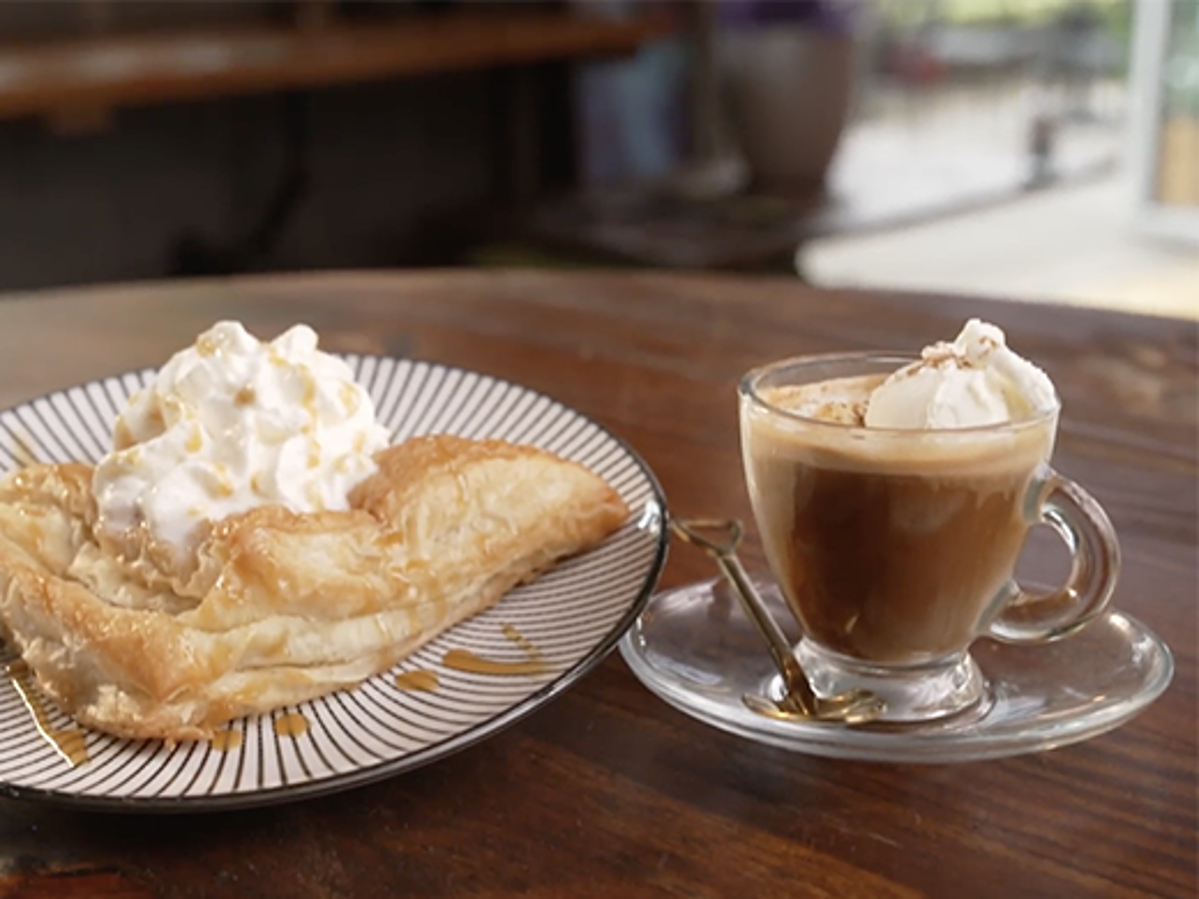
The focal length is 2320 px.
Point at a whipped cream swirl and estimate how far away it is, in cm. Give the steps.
Pixel: (236, 439)
Edge pixels: (95, 492), (363, 388)
Size in the image = √((363 - 95)² + (492 - 388)²) = 287 px
Real size ≈ 7.5 cm
Depth = focal length × real size / size in the image = 2320 × 7.5 / 287 = 60.6 cm
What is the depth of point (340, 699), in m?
0.560
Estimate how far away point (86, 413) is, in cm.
70.3
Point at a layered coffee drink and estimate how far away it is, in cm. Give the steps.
Pixel: (916, 515)
Edge pixels: (861, 353), (981, 704)
Size in the image = √((981 - 861)² + (704 - 353)²) = 371 px
Real size ≈ 9.0 cm
Depth = focal length × real size / size in the image = 2320 × 9.0 / 371 = 56.3 cm
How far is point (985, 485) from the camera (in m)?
0.552
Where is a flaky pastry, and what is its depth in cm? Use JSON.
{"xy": [247, 582], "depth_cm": 56.0}
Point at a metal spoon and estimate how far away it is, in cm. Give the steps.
Pixel: (773, 637)
Edge pixels: (692, 519), (842, 722)
Size in the image = √((842 - 692)² + (722 - 519)²) = 252 px
Real size ≈ 6.1 cm
Depth = focal length × real size / size in the image = 2320 × 6.1 / 252 = 56.2 cm
